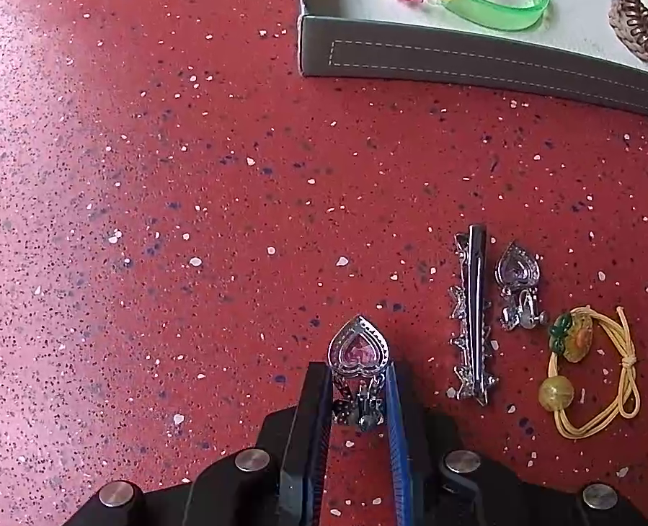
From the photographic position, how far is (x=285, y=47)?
178 mm

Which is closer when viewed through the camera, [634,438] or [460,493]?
[460,493]

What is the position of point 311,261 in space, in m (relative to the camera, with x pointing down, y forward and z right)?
(0.000, 0.152, -0.004)

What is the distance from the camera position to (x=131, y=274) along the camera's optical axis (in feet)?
0.48

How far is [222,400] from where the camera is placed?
5.39 inches

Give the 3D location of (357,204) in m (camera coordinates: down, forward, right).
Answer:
(-0.021, 0.159, 0.012)

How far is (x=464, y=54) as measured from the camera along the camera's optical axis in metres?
0.16

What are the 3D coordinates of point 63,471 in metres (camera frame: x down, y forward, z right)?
(0.072, 0.124, -0.093)

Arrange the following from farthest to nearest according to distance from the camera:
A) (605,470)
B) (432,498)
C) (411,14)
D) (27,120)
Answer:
(411,14), (27,120), (605,470), (432,498)

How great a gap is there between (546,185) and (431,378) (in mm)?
95

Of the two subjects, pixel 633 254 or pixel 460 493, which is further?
pixel 633 254

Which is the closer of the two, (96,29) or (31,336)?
(31,336)

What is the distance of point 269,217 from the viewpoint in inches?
6.11

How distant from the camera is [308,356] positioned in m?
0.14

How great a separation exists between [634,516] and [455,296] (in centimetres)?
10.2

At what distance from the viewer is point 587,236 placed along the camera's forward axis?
0.16 m

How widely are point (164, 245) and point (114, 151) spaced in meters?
0.05

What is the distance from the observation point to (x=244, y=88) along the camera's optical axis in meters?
0.17

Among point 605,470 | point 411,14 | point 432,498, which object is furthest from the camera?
point 411,14

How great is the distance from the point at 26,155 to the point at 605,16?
12.74 inches

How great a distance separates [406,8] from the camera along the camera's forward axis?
0.19m

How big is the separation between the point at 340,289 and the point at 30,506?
14.3 centimetres

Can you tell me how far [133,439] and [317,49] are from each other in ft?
0.51
